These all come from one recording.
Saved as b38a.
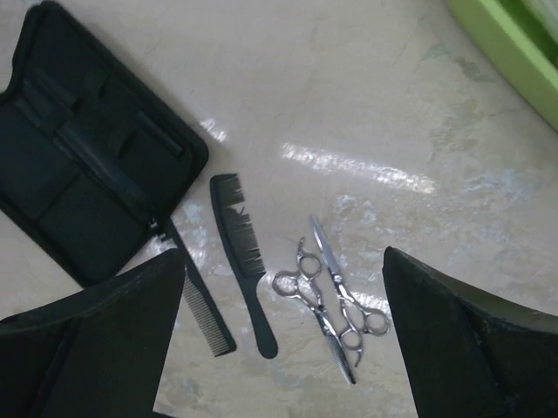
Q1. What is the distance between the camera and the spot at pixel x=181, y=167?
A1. 331 mm

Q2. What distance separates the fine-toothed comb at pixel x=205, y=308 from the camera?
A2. 375 mm

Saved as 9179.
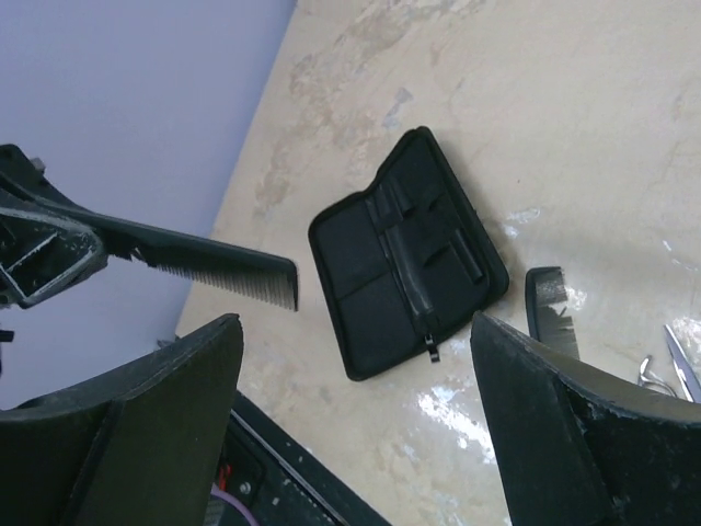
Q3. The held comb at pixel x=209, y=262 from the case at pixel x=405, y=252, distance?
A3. 292 mm

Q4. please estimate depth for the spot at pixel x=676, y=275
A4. 318 mm

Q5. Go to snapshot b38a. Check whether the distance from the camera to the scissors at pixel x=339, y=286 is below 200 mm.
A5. No

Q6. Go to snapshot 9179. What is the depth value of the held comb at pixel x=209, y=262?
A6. 217 mm

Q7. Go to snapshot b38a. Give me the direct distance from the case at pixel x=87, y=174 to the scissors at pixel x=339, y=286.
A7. 293 mm

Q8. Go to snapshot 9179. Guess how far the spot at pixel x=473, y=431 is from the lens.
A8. 390 mm

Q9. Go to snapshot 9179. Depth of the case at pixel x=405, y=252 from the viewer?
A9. 480 mm

